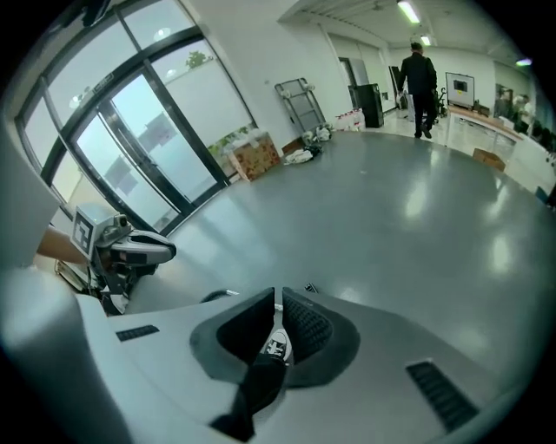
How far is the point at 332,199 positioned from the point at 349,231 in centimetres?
32.6

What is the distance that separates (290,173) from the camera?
1.524 m

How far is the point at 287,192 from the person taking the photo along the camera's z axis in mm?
1239

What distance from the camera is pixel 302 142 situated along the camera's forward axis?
208.3cm

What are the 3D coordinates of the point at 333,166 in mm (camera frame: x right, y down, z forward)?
(591, -625, 1270)

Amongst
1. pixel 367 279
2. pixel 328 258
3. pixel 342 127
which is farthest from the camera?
pixel 342 127

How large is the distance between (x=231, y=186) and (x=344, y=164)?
1.698m

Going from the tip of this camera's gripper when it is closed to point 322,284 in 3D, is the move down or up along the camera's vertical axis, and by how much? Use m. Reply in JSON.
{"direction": "down", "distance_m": 0.238}

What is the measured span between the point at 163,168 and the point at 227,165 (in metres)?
0.984

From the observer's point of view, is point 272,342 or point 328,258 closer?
point 272,342

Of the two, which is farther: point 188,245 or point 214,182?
point 214,182

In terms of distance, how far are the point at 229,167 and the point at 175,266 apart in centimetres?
167.2

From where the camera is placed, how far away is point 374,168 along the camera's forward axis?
3.236 feet

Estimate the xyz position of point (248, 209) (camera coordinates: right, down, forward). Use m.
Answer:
(-0.293, -0.157, 1.323)

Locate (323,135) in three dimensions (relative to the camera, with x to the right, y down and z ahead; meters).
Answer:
(0.756, -1.465, 1.855)

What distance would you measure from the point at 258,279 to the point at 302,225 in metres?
0.459

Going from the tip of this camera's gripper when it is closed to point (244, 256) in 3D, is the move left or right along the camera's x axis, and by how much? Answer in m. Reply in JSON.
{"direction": "left", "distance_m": 0.228}

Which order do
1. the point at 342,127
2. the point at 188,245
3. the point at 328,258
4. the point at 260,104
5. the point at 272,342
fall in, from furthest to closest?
the point at 342,127 > the point at 260,104 > the point at 188,245 > the point at 328,258 > the point at 272,342

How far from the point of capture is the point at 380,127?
2279 millimetres

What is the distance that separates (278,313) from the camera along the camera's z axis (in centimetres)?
57.2

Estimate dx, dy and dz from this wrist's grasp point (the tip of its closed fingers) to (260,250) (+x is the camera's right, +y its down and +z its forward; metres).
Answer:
(-0.113, 0.124, 0.788)

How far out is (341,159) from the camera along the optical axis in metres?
1.298

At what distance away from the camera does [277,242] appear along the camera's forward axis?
0.882 metres

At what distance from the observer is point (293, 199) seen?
113.7 cm

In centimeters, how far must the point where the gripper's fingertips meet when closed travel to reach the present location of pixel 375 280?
62.6

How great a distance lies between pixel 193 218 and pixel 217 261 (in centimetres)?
128.5

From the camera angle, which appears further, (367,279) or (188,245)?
(188,245)
